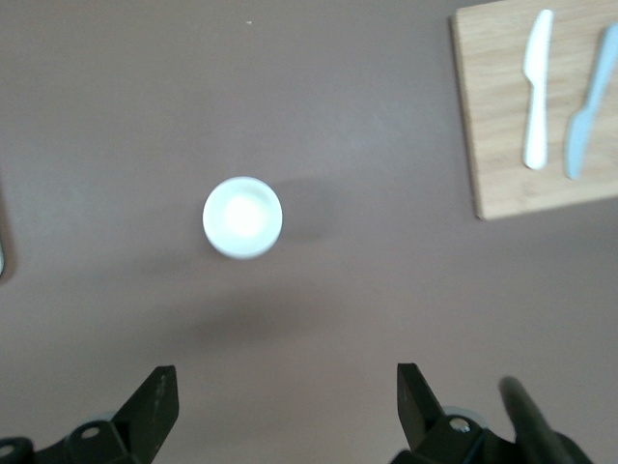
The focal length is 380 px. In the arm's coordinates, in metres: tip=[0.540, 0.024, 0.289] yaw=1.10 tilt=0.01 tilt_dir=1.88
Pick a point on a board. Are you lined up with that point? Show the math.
Board: at (490, 31)
Spot straight below the gripper: (297, 258)
Gap right in the image ≈ 0.218 m
Gap up in the image ≈ 0.255 m
Image right, in the arm's axes = (cos(yaw), sin(yaw)) = (cos(1.10), sin(1.10)) = (0.454, 0.891)
Image up, in the arm's axes = (-sin(yaw), cos(yaw)) = (-0.891, 0.454)
Move = gap right × image right + gap up × image up = 0.218 × (0.454, 0.891) + 0.255 × (-0.891, 0.454) = (-0.128, 0.310) m
Goal = tip + move = (0.540, 0.024) + (-0.128, 0.310) = (0.412, 0.334) m
Distance to move = √((-0.128)² + 0.310²) = 0.335 m
Lined up (within 0.02 m)? 0.335 ≥ 0.02, so no
